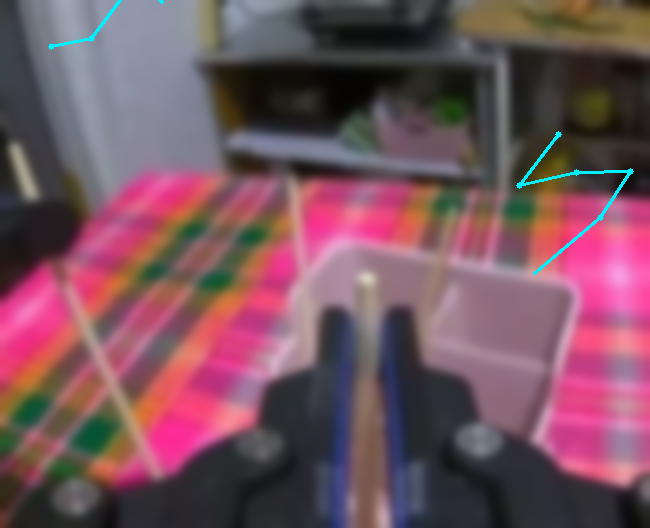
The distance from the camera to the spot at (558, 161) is 150.0 centimetres.
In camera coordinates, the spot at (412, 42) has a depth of 119.4 centimetres.
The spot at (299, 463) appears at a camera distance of 8.0 centimetres.
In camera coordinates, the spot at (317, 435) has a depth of 8.4 centimetres.
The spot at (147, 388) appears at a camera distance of 47.0 centimetres.
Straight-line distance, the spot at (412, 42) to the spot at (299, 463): 123.5 centimetres.
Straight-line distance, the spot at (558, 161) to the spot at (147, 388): 134.3 centimetres.
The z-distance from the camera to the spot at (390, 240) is 59.5 centimetres.
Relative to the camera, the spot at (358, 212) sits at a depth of 65.2 centimetres.
